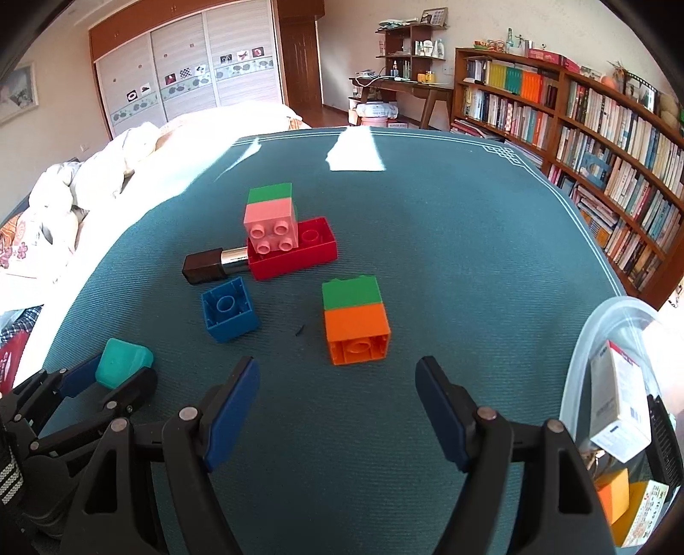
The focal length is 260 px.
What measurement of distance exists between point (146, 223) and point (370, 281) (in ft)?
1.01

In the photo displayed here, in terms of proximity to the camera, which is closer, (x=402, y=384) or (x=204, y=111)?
(x=402, y=384)

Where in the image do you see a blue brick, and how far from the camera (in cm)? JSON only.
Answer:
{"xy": [228, 308], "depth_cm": 16.1}

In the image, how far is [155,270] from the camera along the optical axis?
0.21m

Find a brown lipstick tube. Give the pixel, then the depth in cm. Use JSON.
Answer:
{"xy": [209, 265], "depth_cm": 18.3}

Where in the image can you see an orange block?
[613,495]

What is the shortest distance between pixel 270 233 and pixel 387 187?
16.0 cm

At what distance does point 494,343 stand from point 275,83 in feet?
11.47

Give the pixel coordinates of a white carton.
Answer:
(619, 406)

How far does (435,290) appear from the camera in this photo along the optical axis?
0.576 ft

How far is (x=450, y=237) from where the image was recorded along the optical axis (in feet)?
0.69

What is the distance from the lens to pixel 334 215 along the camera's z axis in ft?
0.78

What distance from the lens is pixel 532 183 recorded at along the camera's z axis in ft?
0.94

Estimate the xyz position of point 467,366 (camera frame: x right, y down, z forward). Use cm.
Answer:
(7.8, 4.5, 13.9)

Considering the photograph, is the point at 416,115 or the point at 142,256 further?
the point at 416,115

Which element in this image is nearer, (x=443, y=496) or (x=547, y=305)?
(x=443, y=496)

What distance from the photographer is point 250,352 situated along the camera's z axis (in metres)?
0.15

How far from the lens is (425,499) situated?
0.313 ft

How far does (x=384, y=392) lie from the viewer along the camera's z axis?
0.14 meters

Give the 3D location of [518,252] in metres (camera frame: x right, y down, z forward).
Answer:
(0.164, -0.036, 0.195)

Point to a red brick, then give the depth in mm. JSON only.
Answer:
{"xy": [299, 252], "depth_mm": 181}

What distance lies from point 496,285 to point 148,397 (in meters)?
0.25

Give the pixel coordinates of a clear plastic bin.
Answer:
(598, 342)
